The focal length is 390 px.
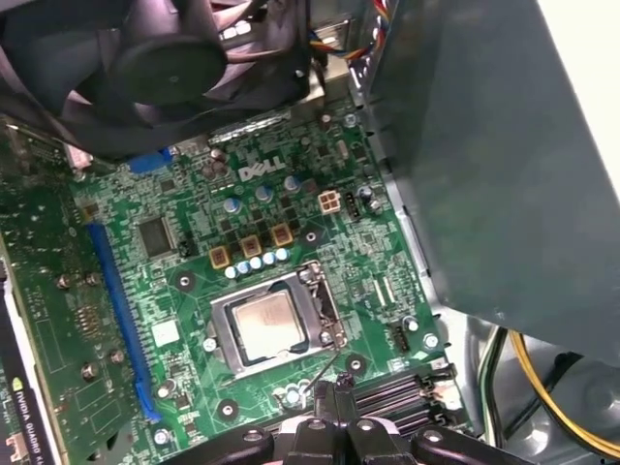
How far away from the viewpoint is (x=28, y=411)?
0.467 feet

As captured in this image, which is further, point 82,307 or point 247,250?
point 247,250

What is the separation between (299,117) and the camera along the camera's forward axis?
0.218 meters

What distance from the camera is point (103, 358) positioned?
179 mm

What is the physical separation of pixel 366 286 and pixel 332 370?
50mm

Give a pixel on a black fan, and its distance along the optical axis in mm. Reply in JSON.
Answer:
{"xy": [166, 68], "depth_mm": 118}

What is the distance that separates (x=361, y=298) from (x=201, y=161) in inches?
4.71

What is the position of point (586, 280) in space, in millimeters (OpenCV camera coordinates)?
(68, 10, 93)

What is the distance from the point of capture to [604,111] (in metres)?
0.077

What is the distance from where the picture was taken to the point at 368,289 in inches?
8.47

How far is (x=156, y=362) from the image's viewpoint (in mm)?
213

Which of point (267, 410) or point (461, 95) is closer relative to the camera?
point (461, 95)

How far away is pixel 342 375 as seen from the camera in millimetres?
212

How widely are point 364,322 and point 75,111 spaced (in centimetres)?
16.7

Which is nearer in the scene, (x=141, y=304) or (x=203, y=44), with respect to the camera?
(x=203, y=44)

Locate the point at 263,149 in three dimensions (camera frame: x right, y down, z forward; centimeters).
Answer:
(-2.6, -5.1, 22.1)

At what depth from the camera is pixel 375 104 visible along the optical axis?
214 millimetres

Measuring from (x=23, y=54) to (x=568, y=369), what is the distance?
285 mm

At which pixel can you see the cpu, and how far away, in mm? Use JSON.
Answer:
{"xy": [268, 323], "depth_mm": 208}
